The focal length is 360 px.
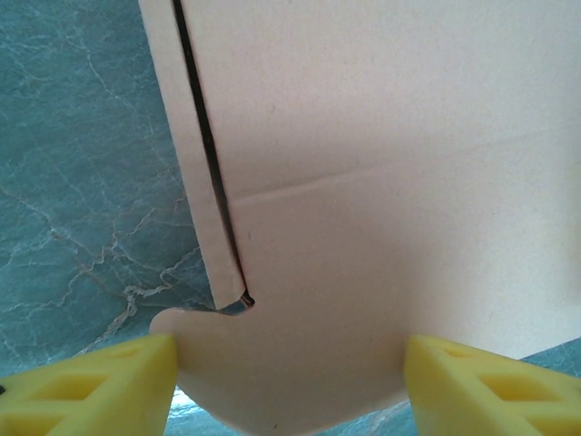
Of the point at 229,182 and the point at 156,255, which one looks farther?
the point at 156,255

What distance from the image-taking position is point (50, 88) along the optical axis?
4.06 inches

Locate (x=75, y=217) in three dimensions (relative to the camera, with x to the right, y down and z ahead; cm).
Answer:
(-6.4, 0.0, 10.8)

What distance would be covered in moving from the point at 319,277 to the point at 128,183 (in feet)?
0.21

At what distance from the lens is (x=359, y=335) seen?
9.9 cm

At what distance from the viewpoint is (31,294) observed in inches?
4.23

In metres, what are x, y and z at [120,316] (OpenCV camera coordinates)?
(-0.053, 0.031, 0.114)

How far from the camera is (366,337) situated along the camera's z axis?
99 millimetres

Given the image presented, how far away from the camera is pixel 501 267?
0.349 ft

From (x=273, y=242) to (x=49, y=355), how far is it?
0.08m

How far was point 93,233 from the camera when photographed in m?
0.11

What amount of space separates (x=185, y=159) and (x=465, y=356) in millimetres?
82

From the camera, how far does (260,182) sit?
0.304 ft

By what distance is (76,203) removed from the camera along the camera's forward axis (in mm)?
108

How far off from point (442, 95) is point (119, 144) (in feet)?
0.32

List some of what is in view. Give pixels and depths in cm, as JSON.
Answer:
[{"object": "box", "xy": [381, 163], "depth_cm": 9.7}, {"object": "dark slit", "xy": [209, 146], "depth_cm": 9.2}]

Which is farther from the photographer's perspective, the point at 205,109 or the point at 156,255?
the point at 156,255
